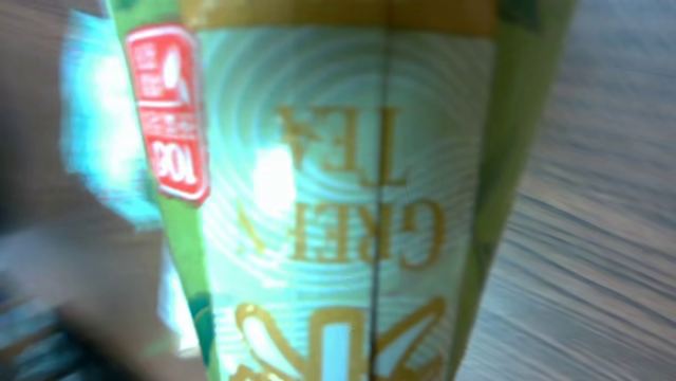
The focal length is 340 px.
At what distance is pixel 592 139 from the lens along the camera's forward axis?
0.412ft

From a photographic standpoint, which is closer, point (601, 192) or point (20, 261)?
point (601, 192)

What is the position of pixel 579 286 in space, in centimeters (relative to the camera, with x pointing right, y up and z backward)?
(10.3, -4.1, -14.4)

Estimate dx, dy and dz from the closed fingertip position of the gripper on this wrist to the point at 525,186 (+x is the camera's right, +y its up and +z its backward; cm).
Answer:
(7.9, 3.6, -4.7)

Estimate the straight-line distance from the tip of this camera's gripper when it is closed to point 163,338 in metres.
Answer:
0.33

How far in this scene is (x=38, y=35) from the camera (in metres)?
0.28

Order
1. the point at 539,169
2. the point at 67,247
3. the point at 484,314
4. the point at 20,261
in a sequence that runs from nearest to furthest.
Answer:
1. the point at 539,169
2. the point at 484,314
3. the point at 67,247
4. the point at 20,261

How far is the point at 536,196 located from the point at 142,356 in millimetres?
431

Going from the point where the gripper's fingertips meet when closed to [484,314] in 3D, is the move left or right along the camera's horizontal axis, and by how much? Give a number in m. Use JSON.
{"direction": "right", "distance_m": 0.074}

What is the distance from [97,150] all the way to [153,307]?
17.7 cm

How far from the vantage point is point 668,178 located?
0.12 meters

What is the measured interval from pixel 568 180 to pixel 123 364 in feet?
1.63

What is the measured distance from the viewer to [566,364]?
0.16 metres

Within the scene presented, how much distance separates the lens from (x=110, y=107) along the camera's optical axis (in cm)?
20.9

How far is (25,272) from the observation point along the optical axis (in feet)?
1.60

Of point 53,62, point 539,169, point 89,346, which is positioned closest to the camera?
point 539,169

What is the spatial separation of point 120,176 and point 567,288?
26.0 cm

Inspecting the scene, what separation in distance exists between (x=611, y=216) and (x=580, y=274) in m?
0.03

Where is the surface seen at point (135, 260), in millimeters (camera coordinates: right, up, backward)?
(-189, -68, -323)

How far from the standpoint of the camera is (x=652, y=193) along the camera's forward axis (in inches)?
4.81

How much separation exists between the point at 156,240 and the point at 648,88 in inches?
12.69

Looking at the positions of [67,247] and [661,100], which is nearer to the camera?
[661,100]

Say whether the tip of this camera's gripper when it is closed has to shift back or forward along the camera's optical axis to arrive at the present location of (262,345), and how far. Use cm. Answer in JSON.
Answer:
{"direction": "back", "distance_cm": 3.6}

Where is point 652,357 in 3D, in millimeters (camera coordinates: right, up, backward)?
(129, -69, -139)

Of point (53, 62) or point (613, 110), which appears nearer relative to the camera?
point (613, 110)

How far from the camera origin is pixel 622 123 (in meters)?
0.12

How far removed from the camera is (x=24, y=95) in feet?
1.06
